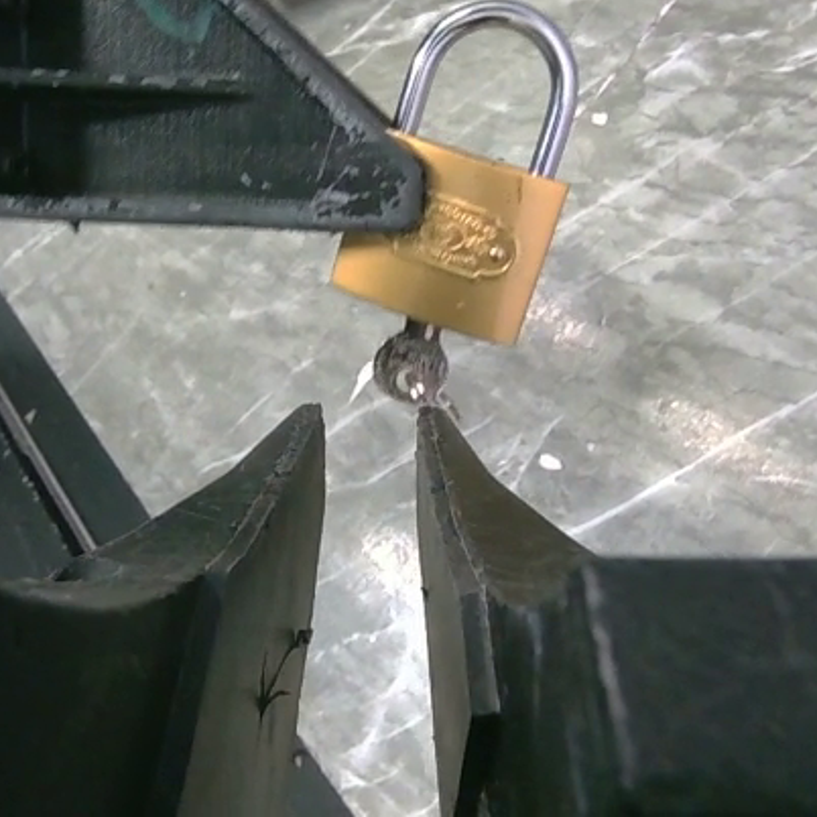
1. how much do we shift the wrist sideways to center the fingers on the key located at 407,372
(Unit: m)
0.007 right
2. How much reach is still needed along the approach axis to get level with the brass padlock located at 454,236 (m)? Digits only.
0.019
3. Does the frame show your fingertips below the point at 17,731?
no
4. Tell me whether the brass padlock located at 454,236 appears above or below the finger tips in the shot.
above
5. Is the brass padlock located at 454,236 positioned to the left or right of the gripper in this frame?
right
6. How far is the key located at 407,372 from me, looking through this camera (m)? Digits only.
0.145
